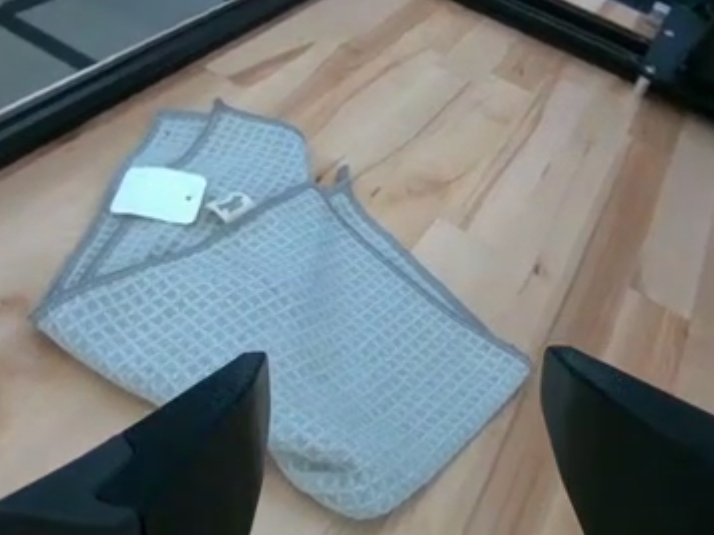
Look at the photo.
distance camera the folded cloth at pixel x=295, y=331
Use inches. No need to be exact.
about 13in
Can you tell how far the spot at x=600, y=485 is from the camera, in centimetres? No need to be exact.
about 9cm
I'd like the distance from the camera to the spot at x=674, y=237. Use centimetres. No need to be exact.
about 49cm
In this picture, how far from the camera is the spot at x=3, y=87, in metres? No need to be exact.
about 1.79m
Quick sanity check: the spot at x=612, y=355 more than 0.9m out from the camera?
nope
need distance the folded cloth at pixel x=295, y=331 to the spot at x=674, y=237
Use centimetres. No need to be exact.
about 32cm
